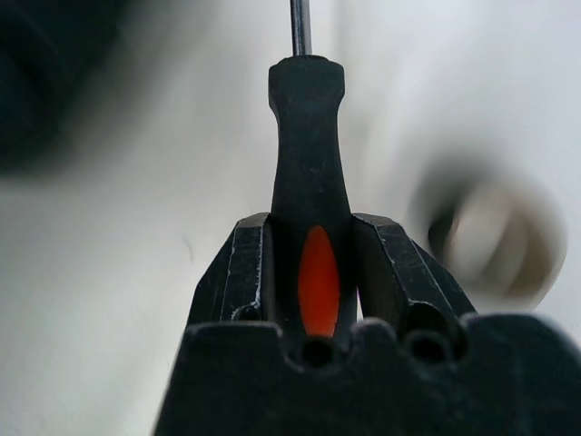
The estimated distance from the point at (310, 128) to the screwdriver at (308, 163) is 1.0 cm.
Between the point at (448, 180) and the point at (335, 264), the object deeper in the scene is the point at (448, 180).
The direct distance between the point at (313, 213) and the point at (448, 180) works out to 8.8 cm.
Between the point at (313, 213) and the point at (524, 379), the greater distance from the camera belongs to the point at (313, 213).
Checking the point at (436, 200) against the point at (288, 75), the one with less depth is the point at (288, 75).
